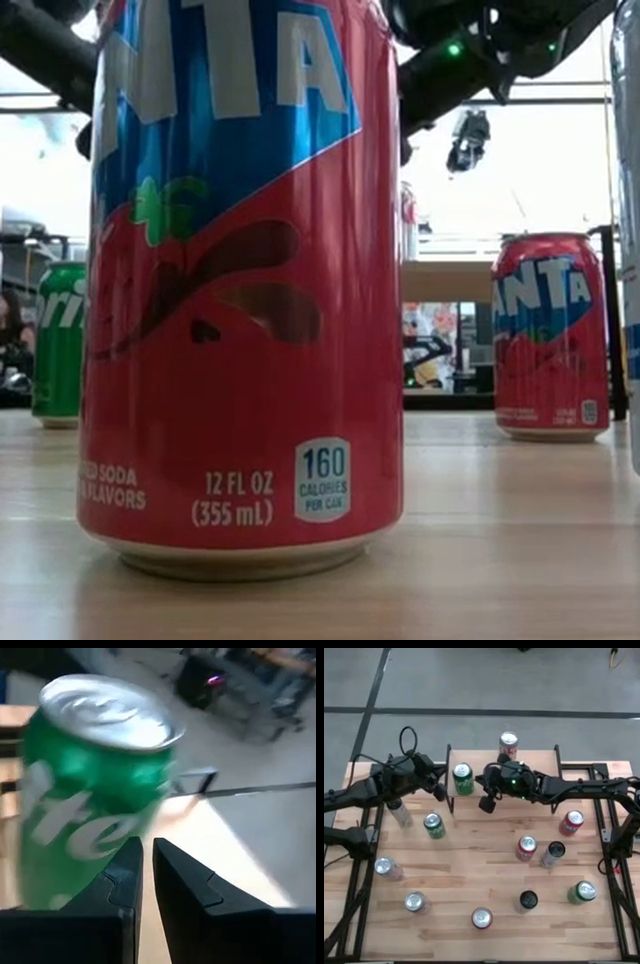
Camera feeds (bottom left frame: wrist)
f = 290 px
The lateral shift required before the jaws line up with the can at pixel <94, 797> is 1.0 in to the left.
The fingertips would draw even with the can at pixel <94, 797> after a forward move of 0.7 in.
